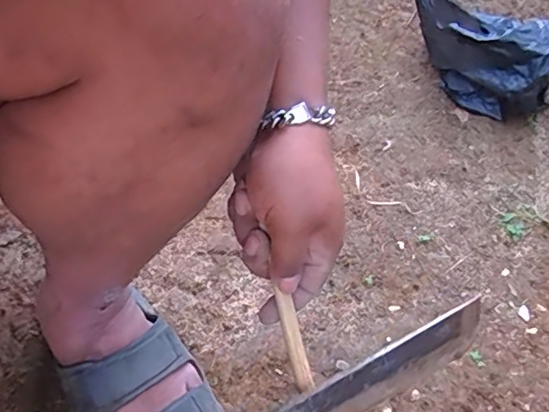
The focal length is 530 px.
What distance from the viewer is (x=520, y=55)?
0.66 meters

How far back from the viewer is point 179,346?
50.8 centimetres

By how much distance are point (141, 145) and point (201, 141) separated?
3.0 centimetres

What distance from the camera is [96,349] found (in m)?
0.46

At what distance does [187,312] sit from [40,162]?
1.087 ft

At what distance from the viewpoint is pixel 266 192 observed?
1.081ft

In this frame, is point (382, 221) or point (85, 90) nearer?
point (85, 90)

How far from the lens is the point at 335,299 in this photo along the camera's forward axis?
1.914ft

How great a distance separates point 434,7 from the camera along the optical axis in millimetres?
706

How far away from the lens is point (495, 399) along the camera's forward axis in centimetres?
51.9

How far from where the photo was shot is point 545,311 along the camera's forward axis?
563mm

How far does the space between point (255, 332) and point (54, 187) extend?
12.66 inches

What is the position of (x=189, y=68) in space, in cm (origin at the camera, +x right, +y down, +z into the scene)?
(-3.7, -6.1, 23.5)

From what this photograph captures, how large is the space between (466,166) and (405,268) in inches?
6.94

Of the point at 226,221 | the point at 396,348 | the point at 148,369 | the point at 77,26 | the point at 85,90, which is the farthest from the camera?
the point at 226,221

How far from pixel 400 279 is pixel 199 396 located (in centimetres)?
25.3

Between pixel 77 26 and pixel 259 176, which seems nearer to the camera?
pixel 77 26

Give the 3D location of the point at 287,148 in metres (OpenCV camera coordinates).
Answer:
(0.009, -0.036, 0.326)

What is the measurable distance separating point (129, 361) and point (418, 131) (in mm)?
468

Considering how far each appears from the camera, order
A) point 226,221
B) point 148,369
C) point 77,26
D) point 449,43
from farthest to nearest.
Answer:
point 449,43, point 226,221, point 148,369, point 77,26

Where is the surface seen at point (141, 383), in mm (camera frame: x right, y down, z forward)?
(-110, 148, 465)

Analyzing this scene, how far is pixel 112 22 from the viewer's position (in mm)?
213

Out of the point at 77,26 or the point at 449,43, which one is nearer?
the point at 77,26
